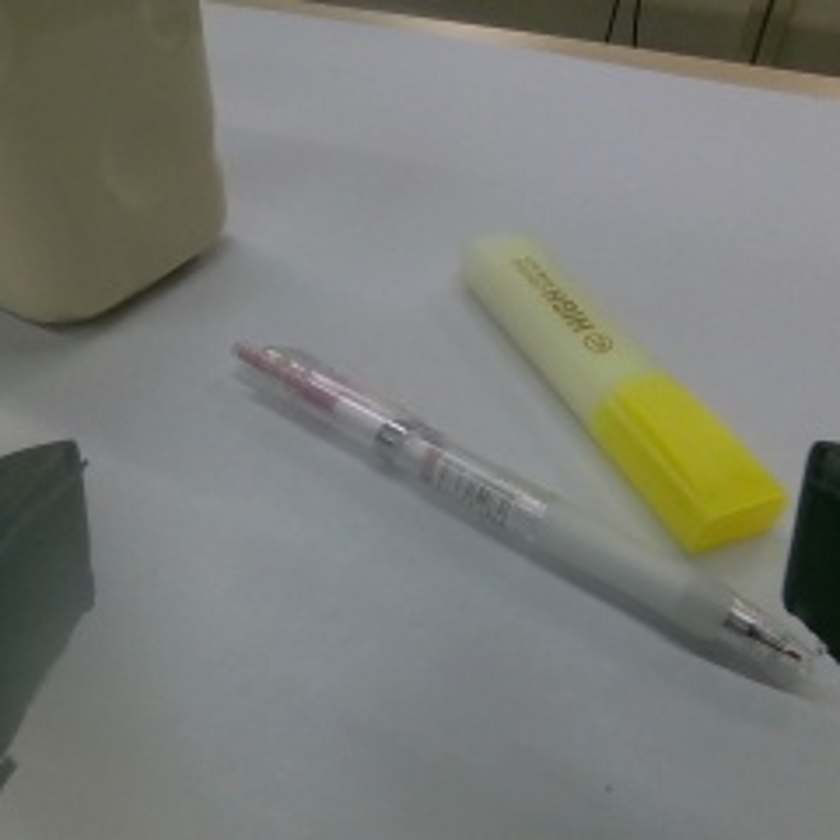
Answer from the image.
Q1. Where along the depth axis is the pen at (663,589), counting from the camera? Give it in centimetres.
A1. 14.7 centimetres

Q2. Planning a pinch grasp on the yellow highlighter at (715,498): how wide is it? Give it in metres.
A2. 0.022 metres

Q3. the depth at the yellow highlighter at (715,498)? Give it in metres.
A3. 0.155 metres

